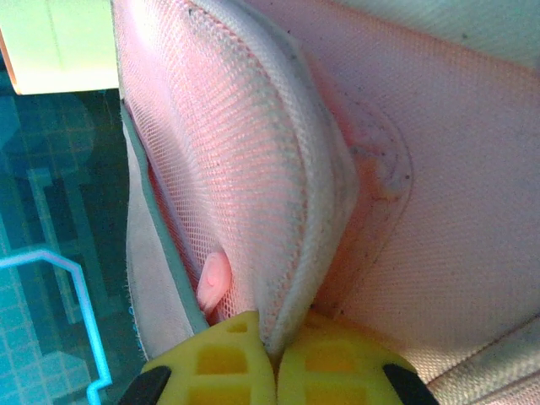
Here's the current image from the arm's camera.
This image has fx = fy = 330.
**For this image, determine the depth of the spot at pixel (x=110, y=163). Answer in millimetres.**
The camera is 649 millimetres from the spot at pixel (x=110, y=163).

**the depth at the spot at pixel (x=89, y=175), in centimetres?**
63 centimetres from the camera.

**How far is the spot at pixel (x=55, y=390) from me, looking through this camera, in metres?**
I'd say 0.61 metres.

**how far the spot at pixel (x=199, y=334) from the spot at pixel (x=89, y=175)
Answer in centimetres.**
Around 65 centimetres.

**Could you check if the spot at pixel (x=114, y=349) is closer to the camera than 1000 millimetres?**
Yes.

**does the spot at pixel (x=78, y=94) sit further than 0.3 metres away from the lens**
Yes.

